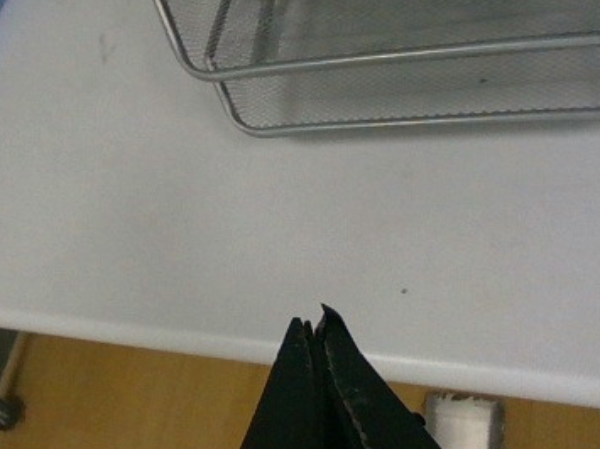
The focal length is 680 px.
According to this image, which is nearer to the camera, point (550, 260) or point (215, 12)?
point (550, 260)

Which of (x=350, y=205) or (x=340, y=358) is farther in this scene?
(x=350, y=205)

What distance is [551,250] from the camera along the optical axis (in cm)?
34.7

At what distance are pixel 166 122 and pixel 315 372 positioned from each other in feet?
1.39

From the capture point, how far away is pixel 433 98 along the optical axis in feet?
1.33

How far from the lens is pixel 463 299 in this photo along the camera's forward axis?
351 millimetres

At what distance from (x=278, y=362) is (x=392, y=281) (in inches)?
11.26

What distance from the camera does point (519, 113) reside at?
13.83 inches

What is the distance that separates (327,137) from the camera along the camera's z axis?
0.43m

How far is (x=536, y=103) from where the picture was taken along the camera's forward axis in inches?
14.98

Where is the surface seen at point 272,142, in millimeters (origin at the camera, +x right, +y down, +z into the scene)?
(-18, -54, 442)

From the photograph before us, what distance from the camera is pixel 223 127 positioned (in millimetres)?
464

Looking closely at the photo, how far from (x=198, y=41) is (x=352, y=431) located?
0.35 meters

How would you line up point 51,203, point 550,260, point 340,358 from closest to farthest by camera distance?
1. point 340,358
2. point 550,260
3. point 51,203

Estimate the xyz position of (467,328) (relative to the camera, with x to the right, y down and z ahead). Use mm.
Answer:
(81, 51, 344)

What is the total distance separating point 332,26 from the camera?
1.503 ft

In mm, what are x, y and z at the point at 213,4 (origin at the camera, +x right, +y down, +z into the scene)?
(-55, -140, 417)

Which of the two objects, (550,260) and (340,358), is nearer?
(340,358)

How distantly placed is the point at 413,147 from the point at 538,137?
0.222 feet

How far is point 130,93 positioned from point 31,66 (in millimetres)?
133

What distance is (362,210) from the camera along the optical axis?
39.5 centimetres

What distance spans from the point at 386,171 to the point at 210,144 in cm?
13.0

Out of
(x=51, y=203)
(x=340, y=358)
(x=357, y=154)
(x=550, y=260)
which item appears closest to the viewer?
(x=340, y=358)
